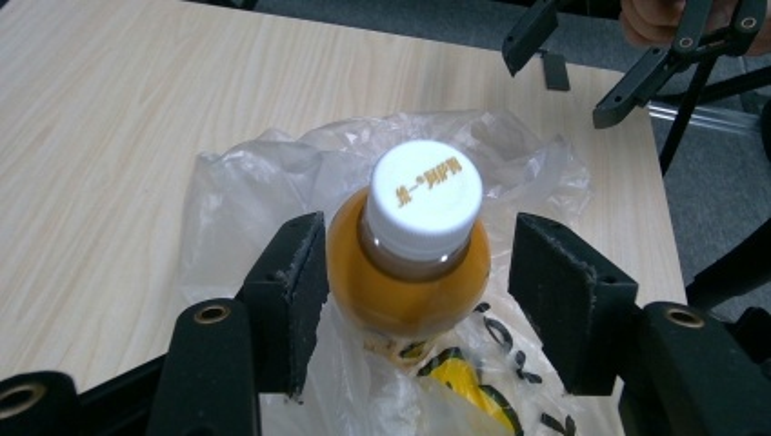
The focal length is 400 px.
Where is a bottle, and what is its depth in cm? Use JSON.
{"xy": [408, 247], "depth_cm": 10.4}
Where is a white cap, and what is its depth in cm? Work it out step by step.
Position in the image: (424, 202)
Endpoints: (414, 258), (435, 142)
Size in pixels = √((435 − 414)² + (258 − 142)²) = 118 px
Physical size ≈ 3.2 cm
Distance = focal length × physical size / size in pixels = 400 × 3.2 / 118 = 10.8 cm
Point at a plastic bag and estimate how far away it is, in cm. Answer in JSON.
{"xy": [279, 178], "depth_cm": 18.6}
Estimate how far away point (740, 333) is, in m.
0.440
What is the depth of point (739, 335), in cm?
43.9
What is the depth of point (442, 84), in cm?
35.1
